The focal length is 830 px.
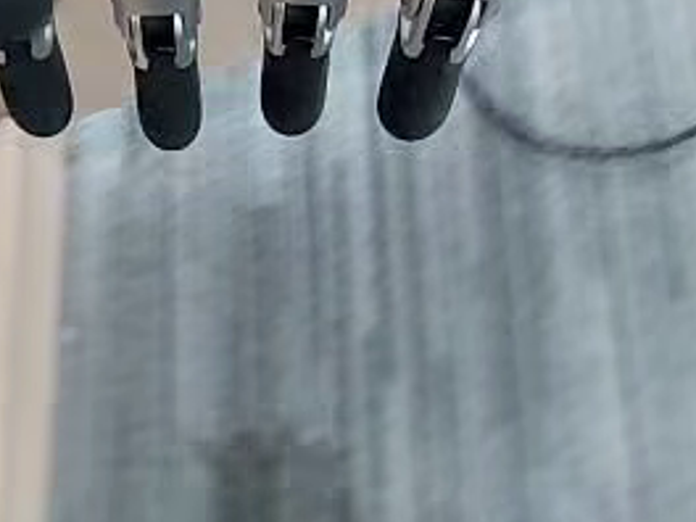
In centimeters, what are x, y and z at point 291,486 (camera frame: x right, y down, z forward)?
(-3.3, 13.4, 49.7)

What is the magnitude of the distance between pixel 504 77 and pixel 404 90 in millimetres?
403

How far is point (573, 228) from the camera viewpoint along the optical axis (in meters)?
0.542

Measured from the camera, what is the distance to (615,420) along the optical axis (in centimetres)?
50.2

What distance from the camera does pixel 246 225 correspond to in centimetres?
55.6

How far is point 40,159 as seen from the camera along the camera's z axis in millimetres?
529

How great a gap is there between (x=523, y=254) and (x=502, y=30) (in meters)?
0.153

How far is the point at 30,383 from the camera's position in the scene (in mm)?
481

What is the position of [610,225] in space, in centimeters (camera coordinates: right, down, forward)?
(14.4, -1.9, 54.0)

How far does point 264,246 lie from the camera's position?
550 millimetres

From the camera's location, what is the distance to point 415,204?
55.5 cm

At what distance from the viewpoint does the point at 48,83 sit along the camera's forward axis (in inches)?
6.73

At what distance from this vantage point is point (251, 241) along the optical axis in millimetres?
552

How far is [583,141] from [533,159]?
0.095ft

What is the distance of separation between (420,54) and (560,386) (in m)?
0.364

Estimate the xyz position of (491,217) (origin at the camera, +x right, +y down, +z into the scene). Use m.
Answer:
(0.082, -0.025, 0.548)
